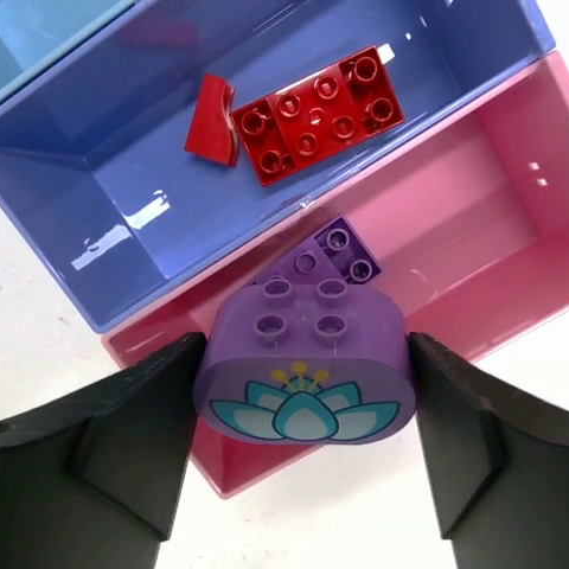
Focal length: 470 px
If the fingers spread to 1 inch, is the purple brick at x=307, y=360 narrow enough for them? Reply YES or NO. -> NO
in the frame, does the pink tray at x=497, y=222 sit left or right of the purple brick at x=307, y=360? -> Right
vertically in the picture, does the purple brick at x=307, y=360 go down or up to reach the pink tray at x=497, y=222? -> Up
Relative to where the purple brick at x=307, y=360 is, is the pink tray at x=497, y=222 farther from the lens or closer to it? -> Farther
